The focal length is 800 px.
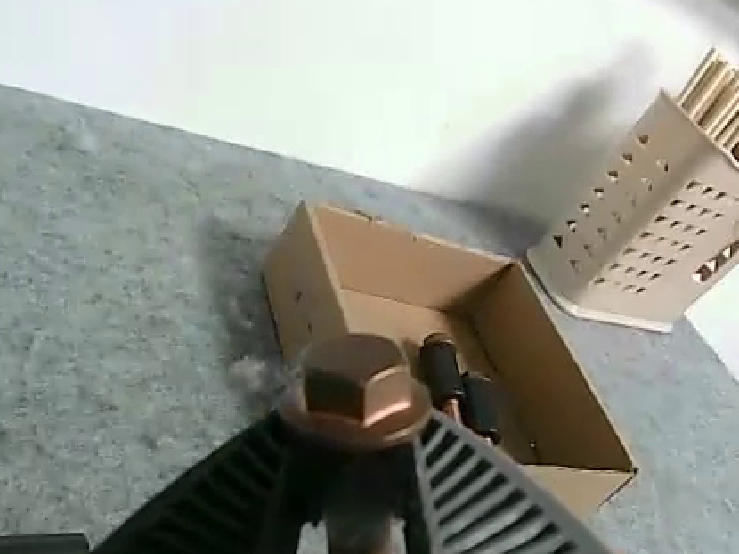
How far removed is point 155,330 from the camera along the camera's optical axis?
0.357 metres

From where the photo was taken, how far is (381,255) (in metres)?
0.445

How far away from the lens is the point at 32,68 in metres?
0.431

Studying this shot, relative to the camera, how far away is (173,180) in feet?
1.469

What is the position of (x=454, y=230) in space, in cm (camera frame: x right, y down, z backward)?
(6.3, -3.4, -59.2)

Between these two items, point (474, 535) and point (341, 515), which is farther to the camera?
point (341, 515)

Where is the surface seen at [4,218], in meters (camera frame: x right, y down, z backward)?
(-0.160, -0.026, -0.358)

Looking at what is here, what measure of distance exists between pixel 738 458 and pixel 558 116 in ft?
0.912

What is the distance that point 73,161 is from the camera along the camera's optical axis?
1.352 ft

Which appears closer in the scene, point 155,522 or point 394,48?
point 155,522

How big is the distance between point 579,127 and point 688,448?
0.816ft

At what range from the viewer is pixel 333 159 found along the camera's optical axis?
552mm

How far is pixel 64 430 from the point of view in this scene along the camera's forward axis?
0.968 feet

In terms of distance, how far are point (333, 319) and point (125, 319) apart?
0.090m

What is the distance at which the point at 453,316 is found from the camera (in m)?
0.499

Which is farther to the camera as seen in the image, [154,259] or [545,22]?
[545,22]

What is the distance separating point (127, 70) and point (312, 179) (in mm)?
137

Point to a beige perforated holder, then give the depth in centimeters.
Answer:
(686,205), 53.7 centimeters

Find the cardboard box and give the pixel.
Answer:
(330, 259)

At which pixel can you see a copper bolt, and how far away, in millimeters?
(353, 398), 112 millimeters
